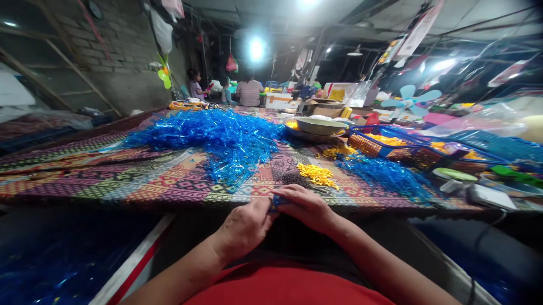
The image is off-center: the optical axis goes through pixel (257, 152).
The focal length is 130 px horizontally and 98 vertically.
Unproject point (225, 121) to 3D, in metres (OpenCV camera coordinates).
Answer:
(-0.151, -0.197, 0.642)

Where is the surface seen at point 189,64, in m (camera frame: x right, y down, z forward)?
(-2.270, -3.893, 4.480)

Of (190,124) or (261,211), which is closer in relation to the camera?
(261,211)

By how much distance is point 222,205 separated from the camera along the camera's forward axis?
347 millimetres

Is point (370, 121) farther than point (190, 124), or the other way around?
point (370, 121)

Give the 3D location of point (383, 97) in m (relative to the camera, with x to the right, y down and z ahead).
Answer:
(2.601, -1.500, 2.753)

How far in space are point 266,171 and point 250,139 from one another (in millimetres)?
241

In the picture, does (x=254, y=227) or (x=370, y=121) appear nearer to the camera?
(x=254, y=227)

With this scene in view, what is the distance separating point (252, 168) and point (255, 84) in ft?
7.08

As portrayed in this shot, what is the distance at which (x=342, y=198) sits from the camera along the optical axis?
402 millimetres

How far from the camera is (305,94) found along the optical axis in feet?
3.59

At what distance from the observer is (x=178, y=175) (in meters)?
0.43

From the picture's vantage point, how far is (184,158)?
0.52m

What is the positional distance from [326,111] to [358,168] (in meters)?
0.94

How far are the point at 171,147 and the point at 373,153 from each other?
2.953 ft

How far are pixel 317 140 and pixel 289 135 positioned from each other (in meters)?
0.16

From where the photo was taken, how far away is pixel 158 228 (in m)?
0.38

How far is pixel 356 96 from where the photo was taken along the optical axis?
1.31 metres

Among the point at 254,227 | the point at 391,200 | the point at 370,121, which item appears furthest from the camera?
the point at 370,121

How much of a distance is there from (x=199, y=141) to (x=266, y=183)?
0.41 meters

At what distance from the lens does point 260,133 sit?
70.2 cm

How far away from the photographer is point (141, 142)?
21.55 inches

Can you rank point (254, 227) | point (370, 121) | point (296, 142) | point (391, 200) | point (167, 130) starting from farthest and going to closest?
point (370, 121) > point (296, 142) > point (167, 130) > point (391, 200) > point (254, 227)
